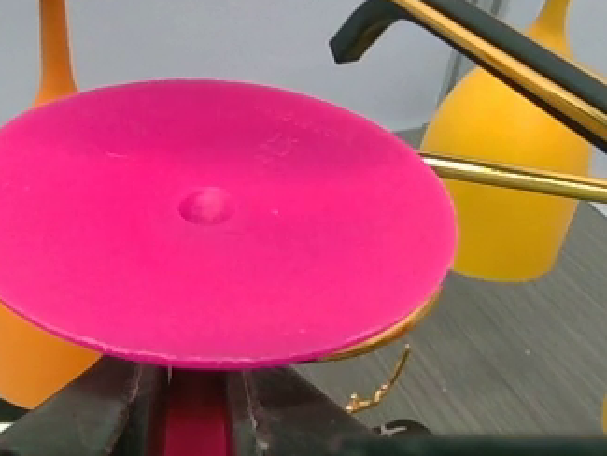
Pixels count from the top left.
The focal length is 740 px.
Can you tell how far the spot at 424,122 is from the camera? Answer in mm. 796
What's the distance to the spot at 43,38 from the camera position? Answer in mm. 226
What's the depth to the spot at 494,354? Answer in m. 0.499
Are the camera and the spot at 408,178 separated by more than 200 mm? Nope.
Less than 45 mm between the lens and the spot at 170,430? Nope.
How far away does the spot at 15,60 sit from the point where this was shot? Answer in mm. 569
